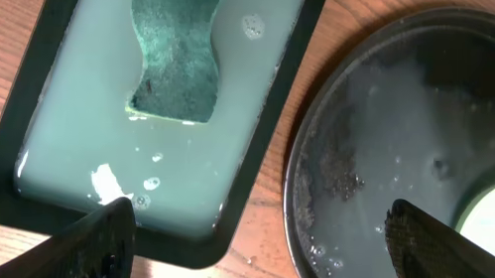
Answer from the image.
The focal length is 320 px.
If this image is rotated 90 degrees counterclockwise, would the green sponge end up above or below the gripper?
below
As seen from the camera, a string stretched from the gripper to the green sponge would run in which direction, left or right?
left
